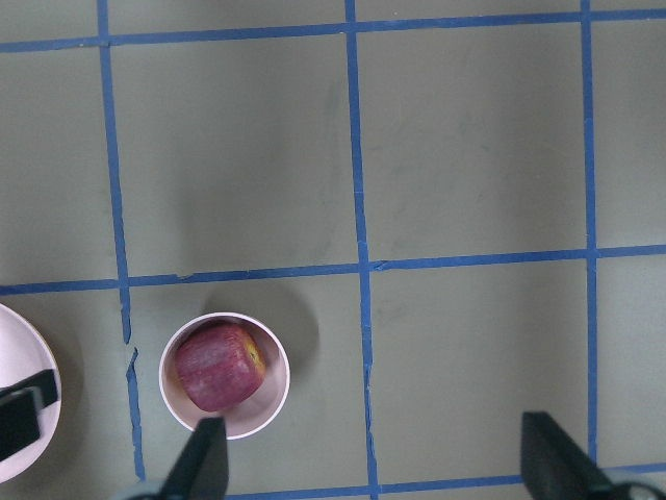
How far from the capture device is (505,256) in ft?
1.622

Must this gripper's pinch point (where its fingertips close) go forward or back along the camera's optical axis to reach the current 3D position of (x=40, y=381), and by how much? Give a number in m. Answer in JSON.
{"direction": "forward", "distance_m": 0.193}

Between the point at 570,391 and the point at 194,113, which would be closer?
the point at 194,113

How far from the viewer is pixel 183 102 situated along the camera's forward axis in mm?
472

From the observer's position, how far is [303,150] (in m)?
0.480

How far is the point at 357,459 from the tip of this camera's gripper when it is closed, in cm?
38.4

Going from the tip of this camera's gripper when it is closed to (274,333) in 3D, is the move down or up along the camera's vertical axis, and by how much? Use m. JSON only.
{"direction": "down", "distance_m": 0.026}

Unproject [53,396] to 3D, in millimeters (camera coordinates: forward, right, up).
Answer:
(304, -178, -91)

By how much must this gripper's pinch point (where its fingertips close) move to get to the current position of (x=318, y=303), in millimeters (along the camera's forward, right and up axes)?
(334, -28, 5)

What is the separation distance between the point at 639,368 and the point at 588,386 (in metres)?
0.058

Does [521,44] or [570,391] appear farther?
[570,391]

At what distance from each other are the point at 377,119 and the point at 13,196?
1.207 ft

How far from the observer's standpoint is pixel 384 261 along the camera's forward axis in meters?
0.492

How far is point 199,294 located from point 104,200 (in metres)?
0.131

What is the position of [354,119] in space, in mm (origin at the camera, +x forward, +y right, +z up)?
(479, 20, 131)

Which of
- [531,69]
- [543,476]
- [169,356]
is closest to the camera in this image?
[543,476]

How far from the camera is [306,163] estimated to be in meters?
0.481

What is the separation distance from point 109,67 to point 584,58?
0.467 meters

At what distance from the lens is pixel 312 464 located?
1.667ft

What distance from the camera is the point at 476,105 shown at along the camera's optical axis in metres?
0.481

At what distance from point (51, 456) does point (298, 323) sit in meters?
0.292

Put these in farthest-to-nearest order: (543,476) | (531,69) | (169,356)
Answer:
(531,69)
(169,356)
(543,476)

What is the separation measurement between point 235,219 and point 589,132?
1.202 ft

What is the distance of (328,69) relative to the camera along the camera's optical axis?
474 millimetres

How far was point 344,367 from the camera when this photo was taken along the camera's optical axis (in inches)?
19.70

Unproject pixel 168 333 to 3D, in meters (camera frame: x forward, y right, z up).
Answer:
(0.492, -0.169, -0.084)

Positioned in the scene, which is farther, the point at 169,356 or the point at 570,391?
the point at 570,391
